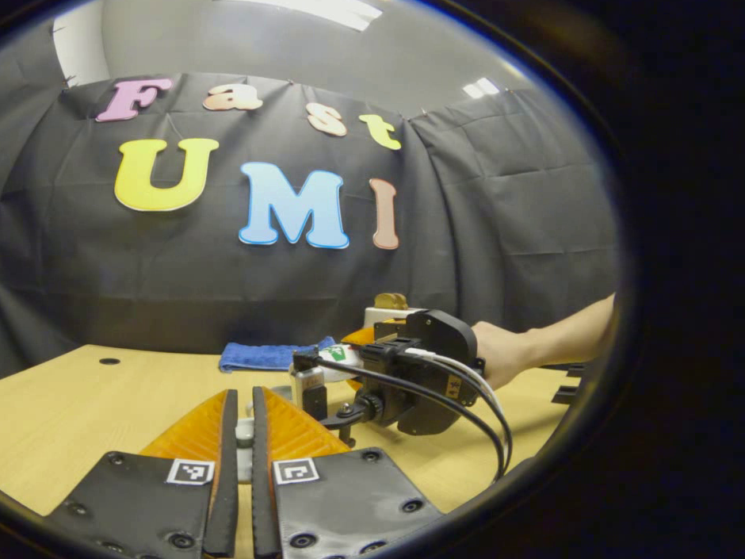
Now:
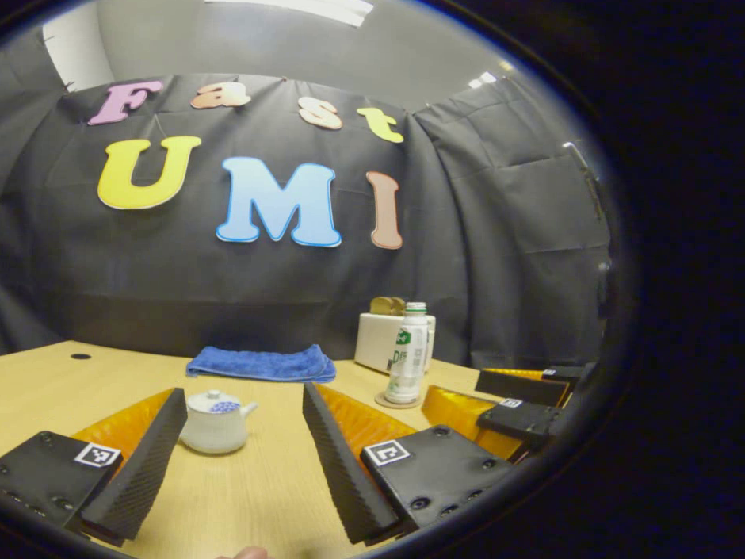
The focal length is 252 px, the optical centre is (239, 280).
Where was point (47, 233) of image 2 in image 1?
[59, 234]
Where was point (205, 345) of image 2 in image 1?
[227, 341]
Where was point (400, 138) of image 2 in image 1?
[398, 145]
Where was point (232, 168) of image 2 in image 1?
[250, 173]
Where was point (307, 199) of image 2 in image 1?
[319, 204]
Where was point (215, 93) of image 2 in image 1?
[226, 94]
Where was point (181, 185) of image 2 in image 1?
[203, 189]
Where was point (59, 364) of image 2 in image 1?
[92, 372]
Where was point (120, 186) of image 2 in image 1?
[140, 188]
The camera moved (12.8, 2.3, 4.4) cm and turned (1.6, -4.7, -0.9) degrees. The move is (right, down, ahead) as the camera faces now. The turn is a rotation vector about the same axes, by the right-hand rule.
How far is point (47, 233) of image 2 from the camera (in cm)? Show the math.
Match in image 1: (59, 234)
Lens distortion: too large to triangulate
Estimated depth ≈ 68.1 cm
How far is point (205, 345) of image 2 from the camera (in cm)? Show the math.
Match in image 1: (227, 341)
Lens distortion: too large to triangulate
Estimated depth ≈ 72.5 cm
